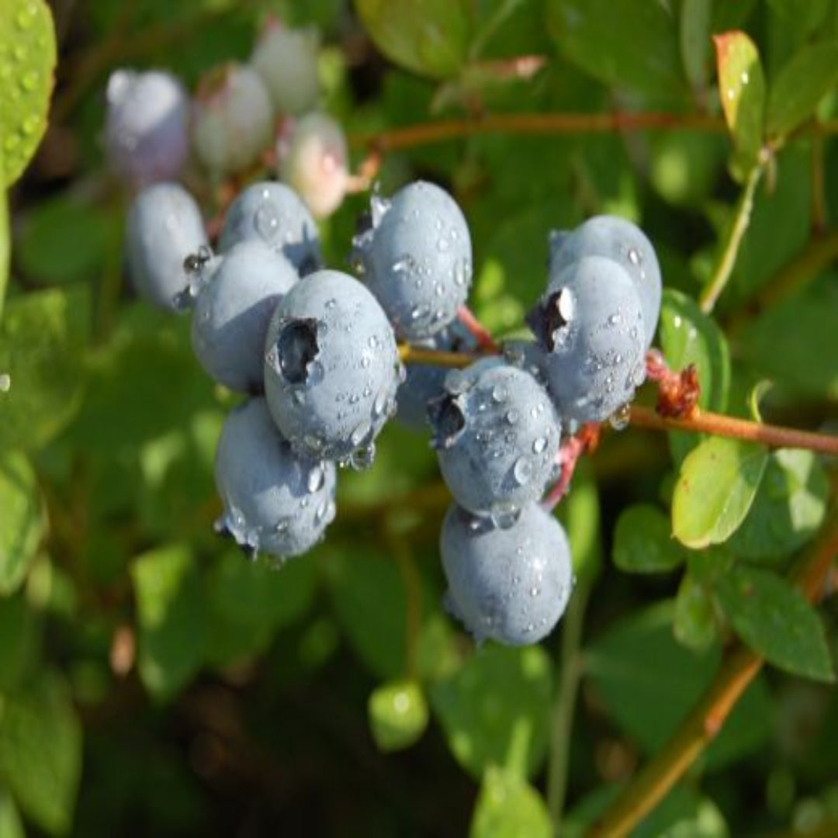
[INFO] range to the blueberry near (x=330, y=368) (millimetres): 141
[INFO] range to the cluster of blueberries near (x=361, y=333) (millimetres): 142
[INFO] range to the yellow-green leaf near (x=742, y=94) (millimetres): 165
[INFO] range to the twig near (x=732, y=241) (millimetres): 169
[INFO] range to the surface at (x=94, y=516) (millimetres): 224
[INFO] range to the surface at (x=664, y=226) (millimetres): 231
